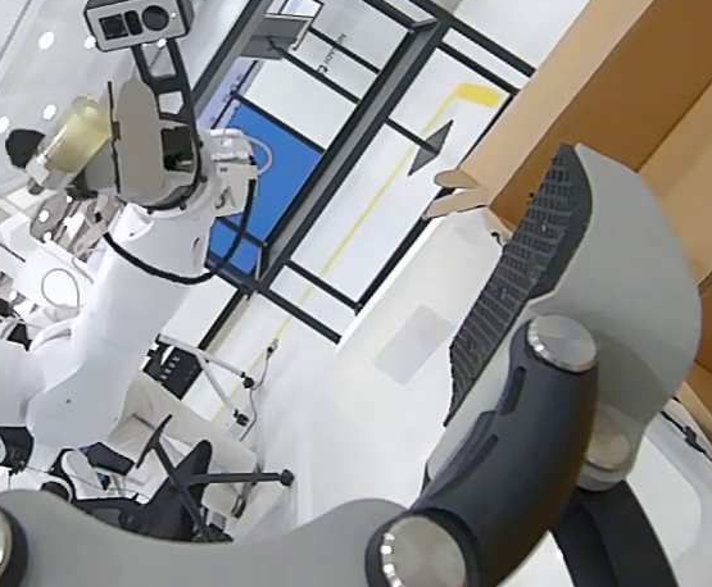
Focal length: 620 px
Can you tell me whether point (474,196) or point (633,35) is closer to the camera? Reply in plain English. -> Should be point (633,35).
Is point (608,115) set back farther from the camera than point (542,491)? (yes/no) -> Yes
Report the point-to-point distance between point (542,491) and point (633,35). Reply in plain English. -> 17 inches or so.
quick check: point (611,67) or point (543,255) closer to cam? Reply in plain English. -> I'd say point (543,255).
